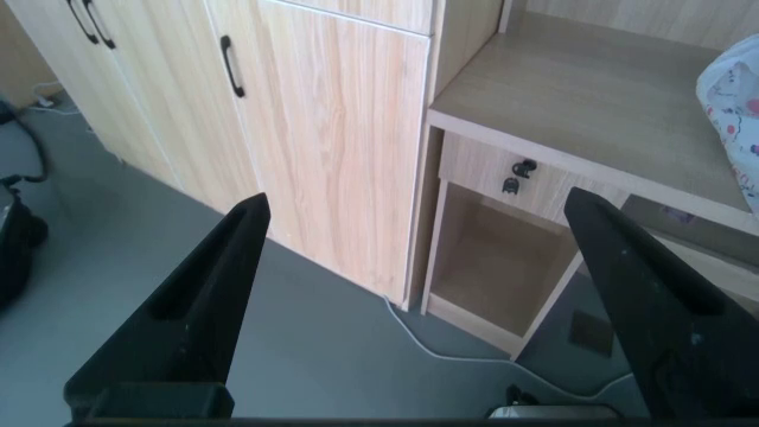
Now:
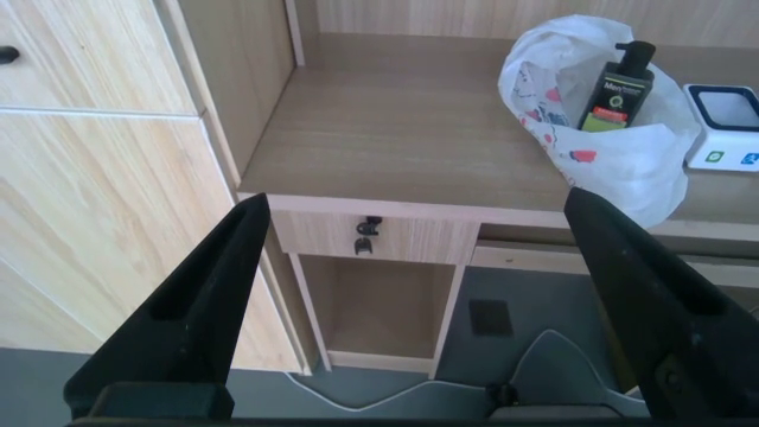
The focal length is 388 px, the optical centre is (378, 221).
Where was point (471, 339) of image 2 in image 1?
[564, 344]
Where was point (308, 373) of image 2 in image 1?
[405, 308]
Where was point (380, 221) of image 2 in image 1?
[534, 167]
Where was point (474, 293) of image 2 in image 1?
[583, 306]
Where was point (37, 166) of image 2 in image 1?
[300, 54]
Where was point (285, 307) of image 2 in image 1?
[416, 232]
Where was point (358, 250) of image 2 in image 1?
[505, 190]
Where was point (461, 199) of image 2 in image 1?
[619, 166]
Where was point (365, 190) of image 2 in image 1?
[532, 135]
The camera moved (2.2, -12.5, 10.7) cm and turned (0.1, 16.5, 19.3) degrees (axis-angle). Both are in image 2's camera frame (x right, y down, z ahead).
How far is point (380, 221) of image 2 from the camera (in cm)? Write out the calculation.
Same point in image 1: (534, 167)
Lens distortion: small
Without the rotation = (534, 167) rotated by (-0.1, -16.5, -19.3) degrees = (392, 143)
Shift in y = 143 - 221 = -78 px
Pixels from centre = 143 - 221 = -78 px
Depth = (focal length * move down - pixels from centre * move ahead) / shift = (388 * (-12.5) - (-78) * 10.7) / (-78) = (-4850 - (-834.6)) / (-78) = -4015.4 / (-78) = 51.5 cm
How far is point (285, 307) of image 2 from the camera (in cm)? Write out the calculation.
Same point in image 1: (416, 232)
Lens distortion: small
Without the rotation = (416, 232) rotated by (-0.1, -16.5, -19.3) degrees = (307, 238)
Shift in y = 238 - 307 = -69 px
Pixels from centre = 238 - 221 = 17 px
Depth = (focal length * move down - pixels from centre * move ahead) / shift = (388 * (-12.5) - 17 * 10.7) / (-69) = (-4850 - 181.9) / (-69) = -5031.9 / (-69) = 72.9 cm
